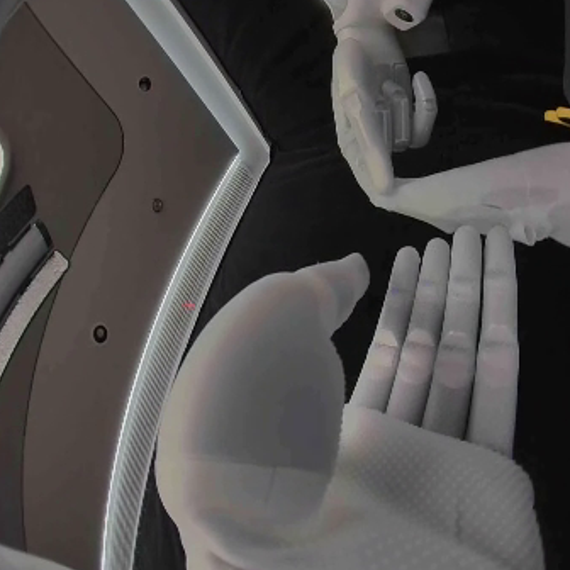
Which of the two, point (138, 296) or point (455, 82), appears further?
point (138, 296)

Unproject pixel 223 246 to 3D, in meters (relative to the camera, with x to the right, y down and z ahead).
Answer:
(-0.403, -0.197, 1.485)

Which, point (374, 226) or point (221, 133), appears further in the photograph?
point (221, 133)

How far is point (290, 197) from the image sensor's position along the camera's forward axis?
1.250m

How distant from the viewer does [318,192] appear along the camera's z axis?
3.646 feet

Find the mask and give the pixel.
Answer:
(519,207)

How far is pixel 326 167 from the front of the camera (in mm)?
1153

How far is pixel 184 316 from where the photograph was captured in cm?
137.4

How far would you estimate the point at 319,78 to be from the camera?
1.072 m

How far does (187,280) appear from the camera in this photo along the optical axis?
1376mm

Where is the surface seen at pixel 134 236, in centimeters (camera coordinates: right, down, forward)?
(-83.6, -21.6, 115.4)

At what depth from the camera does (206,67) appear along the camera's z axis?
119.3 cm

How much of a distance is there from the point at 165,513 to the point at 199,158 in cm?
158.6

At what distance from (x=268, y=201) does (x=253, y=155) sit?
36.9cm

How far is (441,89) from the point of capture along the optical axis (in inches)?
30.43

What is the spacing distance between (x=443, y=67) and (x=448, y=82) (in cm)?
6.3

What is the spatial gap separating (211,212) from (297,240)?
2.165 ft

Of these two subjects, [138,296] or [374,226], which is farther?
[138,296]
